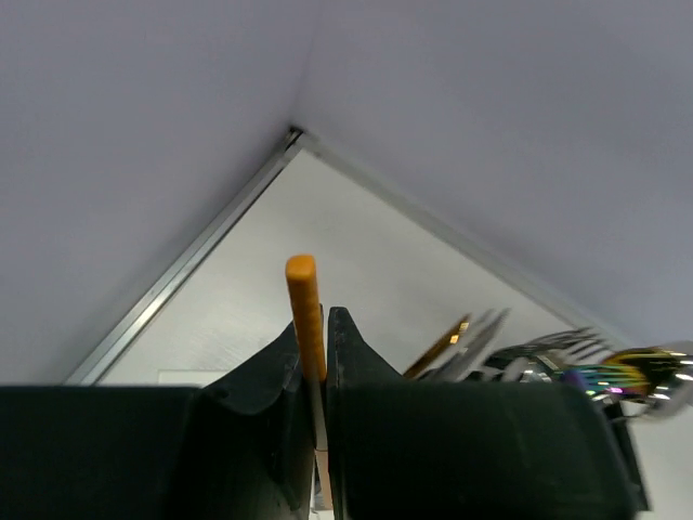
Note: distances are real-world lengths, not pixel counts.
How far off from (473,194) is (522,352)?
10.20 inches

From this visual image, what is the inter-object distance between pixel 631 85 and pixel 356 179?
0.31 m

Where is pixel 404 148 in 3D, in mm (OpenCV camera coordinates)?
(76, -145, 521)

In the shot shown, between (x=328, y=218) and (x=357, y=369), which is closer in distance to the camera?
(x=357, y=369)

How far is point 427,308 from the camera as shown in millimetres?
504

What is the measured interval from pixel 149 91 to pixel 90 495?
0.29 metres

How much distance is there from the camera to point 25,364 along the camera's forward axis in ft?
1.02

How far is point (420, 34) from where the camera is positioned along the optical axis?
406mm

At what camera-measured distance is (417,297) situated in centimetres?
50.7

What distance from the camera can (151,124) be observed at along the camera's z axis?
0.29 metres

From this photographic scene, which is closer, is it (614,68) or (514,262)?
(614,68)

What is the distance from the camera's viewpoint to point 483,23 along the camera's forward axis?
37.1 cm

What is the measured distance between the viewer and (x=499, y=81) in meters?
0.40

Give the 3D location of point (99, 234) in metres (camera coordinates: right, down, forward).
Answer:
(-0.178, -0.024, 0.307)

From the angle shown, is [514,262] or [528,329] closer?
[528,329]

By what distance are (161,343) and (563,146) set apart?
440 mm

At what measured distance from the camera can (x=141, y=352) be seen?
0.40 meters

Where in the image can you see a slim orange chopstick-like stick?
(304, 309)
